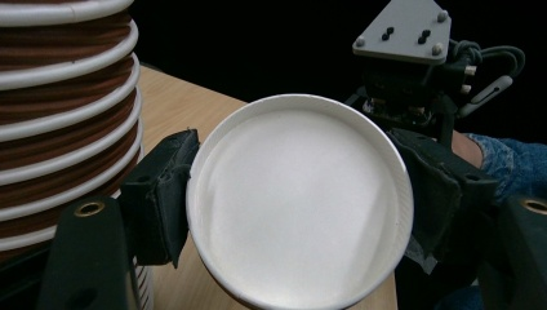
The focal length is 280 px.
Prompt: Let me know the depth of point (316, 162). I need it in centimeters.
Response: 9.3

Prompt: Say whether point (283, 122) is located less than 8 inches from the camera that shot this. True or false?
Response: true

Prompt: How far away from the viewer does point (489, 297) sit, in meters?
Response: 0.069

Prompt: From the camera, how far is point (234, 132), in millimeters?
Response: 99

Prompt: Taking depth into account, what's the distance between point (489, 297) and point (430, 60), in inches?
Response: 5.2

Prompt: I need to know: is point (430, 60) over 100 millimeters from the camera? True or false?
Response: true

